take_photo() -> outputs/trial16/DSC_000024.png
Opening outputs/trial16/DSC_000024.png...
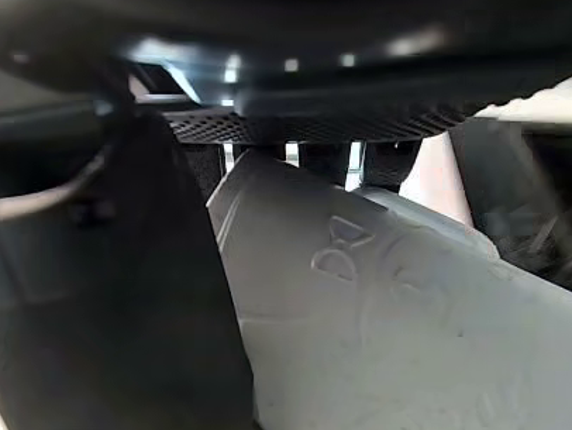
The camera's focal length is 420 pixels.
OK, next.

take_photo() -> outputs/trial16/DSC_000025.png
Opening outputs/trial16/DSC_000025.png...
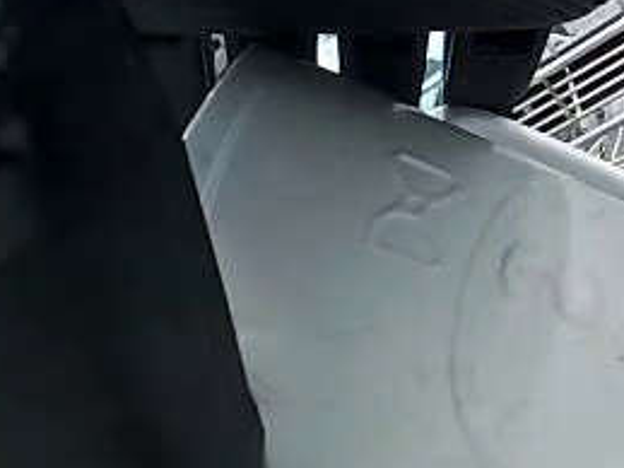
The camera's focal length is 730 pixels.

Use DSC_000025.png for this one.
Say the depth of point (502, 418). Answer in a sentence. The picture puts point (502, 418) at a depth of 0.080 m.
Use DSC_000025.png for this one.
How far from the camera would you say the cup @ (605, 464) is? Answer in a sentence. The distance between the camera and the cup @ (605, 464) comes out to 0.080 m.
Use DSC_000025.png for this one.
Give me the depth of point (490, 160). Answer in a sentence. Point (490, 160) is at a depth of 0.087 m.
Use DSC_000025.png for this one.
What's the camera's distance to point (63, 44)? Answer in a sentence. The depth of point (63, 44) is 0.051 m.
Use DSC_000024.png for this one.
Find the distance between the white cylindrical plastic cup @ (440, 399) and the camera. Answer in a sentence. As far as I can tell, the white cylindrical plastic cup @ (440, 399) is 0.072 m from the camera.
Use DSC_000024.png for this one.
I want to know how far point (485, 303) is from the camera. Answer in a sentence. The depth of point (485, 303) is 0.080 m.
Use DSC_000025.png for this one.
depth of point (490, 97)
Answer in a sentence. Point (490, 97) has a depth from the camera of 0.130 m.
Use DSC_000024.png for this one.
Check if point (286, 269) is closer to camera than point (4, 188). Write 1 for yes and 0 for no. 0
